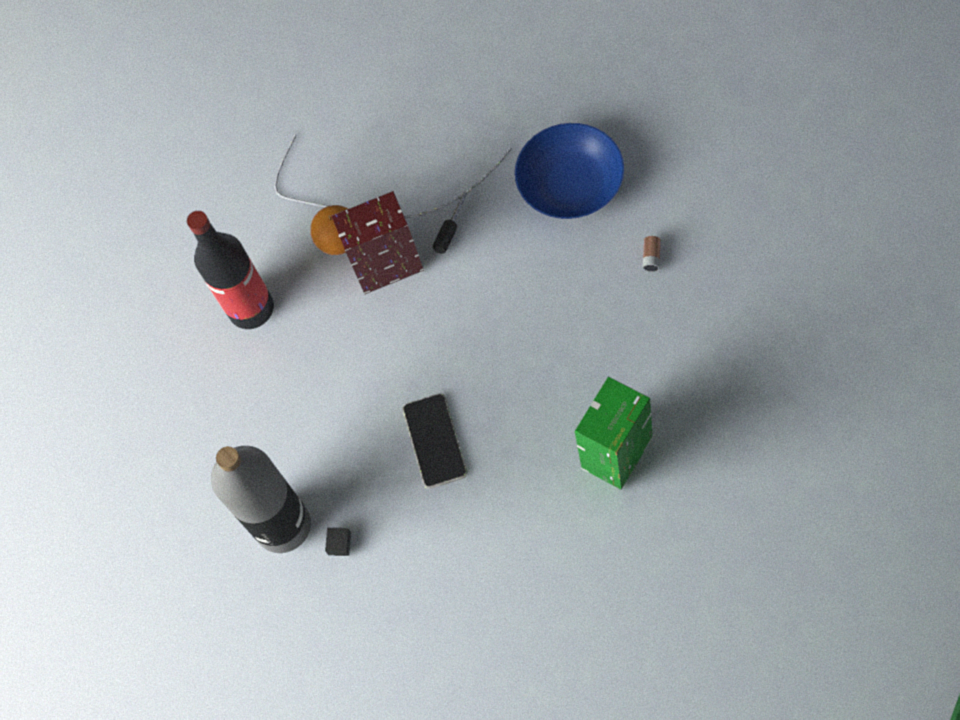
Input: So how far away from us is the block at pixel 338,541 in this picture? Reply in plain English.
Output: The block at pixel 338,541 lies at roughly 2.32 m from the camera.
Input: What distance is the bowl at pixel 569,170 from the camera at? Reply in plain English.
Output: In camera coordinates, the bowl at pixel 569,170 has a depth of 2.53 m.
Input: Estimate how far from the lens the box at pixel 614,432 is. Reply in plain English.
Output: The distance from the camera to the box at pixel 614,432 is 2.18 m.
